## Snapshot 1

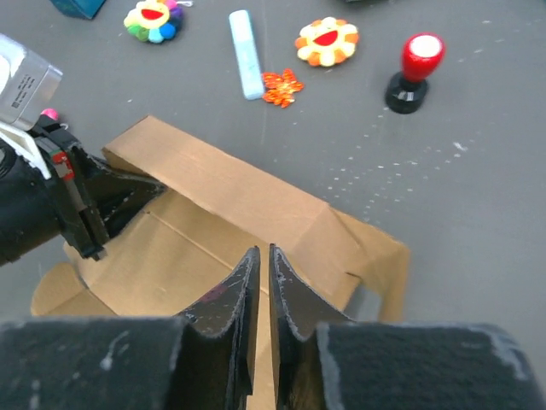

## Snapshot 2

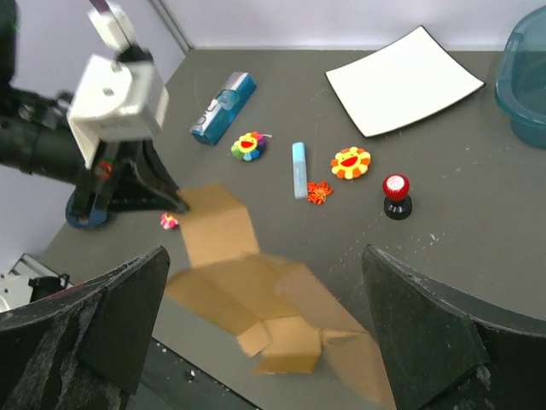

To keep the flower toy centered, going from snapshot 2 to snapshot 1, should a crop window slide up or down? up
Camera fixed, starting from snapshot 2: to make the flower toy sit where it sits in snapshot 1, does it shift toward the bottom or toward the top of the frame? toward the top
